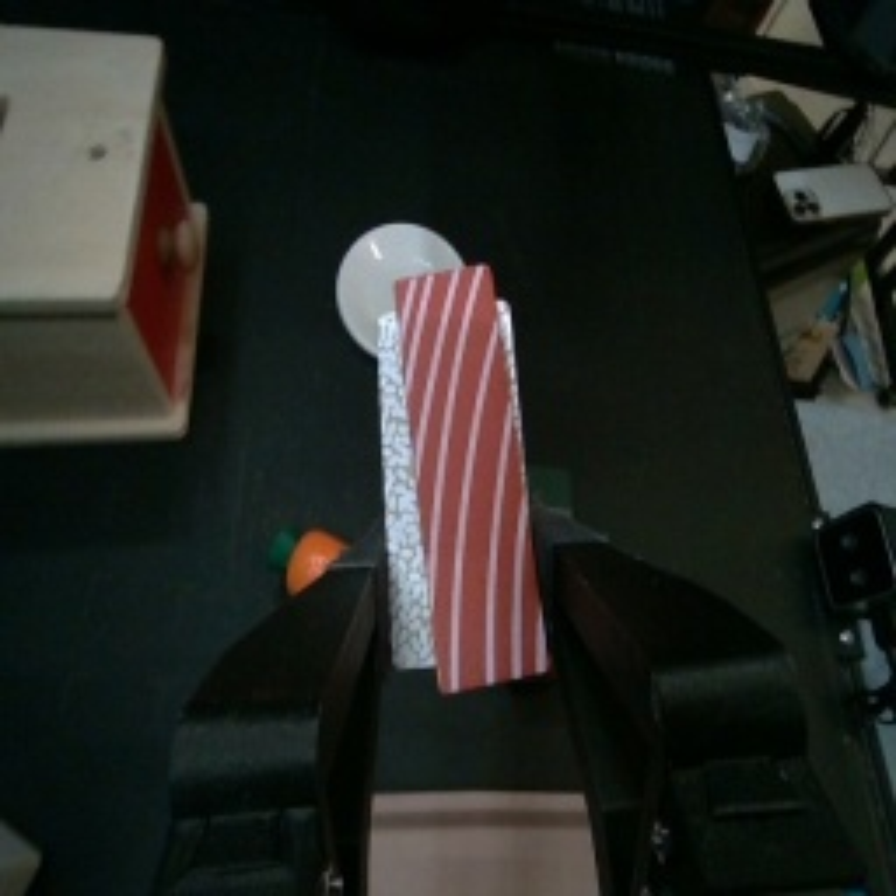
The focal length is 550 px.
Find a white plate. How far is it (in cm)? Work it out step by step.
Position in the image: (369, 271)
Edges: (344, 317), (428, 232)
Apparent span = √((428 − 344)² + (317 − 232)²) = 120 px
Actual span ≈ 9.1 cm
Depth = focal length × actual span ÷ apparent span = 550 × 9.1 ÷ 120 = 41.7 cm
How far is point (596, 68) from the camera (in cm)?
56.0
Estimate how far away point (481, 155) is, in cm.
49.2
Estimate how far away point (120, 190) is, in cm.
29.7
